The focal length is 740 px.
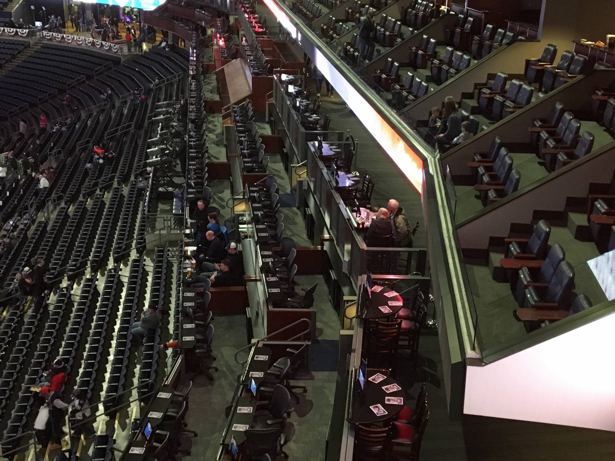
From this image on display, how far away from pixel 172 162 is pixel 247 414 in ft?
34.8

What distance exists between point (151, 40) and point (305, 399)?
30.7 meters

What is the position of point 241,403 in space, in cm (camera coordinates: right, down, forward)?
(-67, 177, 751)

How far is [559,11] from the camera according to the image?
37.8 ft

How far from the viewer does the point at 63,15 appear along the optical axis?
132ft

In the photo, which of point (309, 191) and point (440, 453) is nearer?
point (440, 453)

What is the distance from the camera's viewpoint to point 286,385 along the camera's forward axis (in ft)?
24.7

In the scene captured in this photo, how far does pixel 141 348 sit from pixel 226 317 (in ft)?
3.91

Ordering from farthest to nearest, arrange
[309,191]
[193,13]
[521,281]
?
[193,13]
[309,191]
[521,281]

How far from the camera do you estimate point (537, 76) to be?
397 inches

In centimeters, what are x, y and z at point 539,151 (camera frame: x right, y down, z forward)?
(258, -88, 806)

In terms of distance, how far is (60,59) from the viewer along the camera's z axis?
32763mm

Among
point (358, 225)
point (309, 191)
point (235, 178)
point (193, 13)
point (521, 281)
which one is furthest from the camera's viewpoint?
point (193, 13)

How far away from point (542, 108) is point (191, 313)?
16.4 feet

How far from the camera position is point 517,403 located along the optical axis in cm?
475

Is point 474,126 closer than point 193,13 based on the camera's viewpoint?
Yes

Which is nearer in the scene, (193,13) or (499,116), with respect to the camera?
(499,116)

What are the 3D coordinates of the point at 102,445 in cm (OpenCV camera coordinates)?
(-222, 234, 804)

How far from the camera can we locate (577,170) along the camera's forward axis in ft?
23.4

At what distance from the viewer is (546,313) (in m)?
4.71

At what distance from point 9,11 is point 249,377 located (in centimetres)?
3501

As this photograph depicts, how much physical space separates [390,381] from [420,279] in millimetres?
1275

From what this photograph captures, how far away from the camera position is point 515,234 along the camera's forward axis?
7.10 meters
